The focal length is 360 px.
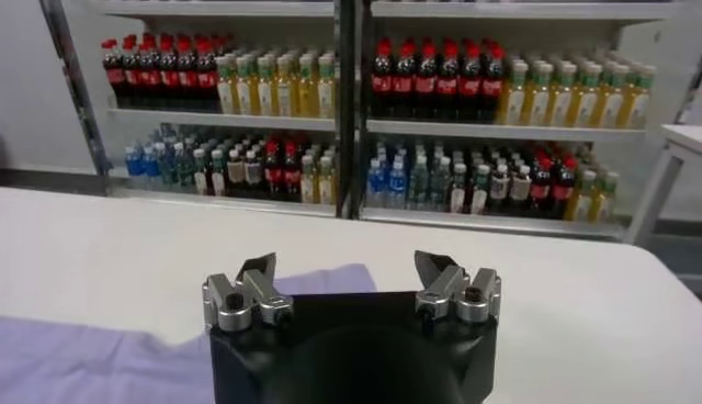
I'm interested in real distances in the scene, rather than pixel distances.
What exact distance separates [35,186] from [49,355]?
8.370 ft

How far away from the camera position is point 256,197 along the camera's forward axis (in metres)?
1.423

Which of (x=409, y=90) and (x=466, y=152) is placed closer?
(x=409, y=90)

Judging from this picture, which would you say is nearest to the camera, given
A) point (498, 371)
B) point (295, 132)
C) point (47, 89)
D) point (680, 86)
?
point (498, 371)

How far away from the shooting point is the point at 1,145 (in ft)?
7.323

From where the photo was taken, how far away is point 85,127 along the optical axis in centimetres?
131.9

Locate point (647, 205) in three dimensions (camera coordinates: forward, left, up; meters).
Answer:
(1.046, -0.850, 0.002)

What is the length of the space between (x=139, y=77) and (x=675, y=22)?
1.721 m

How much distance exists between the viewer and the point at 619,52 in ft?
4.347

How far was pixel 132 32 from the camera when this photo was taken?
4.736ft

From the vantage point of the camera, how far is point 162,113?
1310 millimetres

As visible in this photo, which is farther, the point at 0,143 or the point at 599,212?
the point at 0,143

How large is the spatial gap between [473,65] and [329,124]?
0.500 meters

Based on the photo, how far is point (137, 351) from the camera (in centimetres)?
30.9

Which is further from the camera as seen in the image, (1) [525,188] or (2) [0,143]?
(2) [0,143]

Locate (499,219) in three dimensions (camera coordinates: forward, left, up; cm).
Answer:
(126.7, -50.5, -4.4)

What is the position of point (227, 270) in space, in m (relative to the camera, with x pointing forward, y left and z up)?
(0.405, 0.142, -0.072)

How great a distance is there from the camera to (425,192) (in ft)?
4.345

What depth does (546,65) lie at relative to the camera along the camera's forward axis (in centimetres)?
111.9

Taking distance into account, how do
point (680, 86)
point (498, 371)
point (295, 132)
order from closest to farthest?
point (498, 371)
point (680, 86)
point (295, 132)

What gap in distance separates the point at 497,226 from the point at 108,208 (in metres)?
1.125

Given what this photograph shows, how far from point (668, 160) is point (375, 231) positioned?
3.212ft

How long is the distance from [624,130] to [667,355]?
3.499 feet
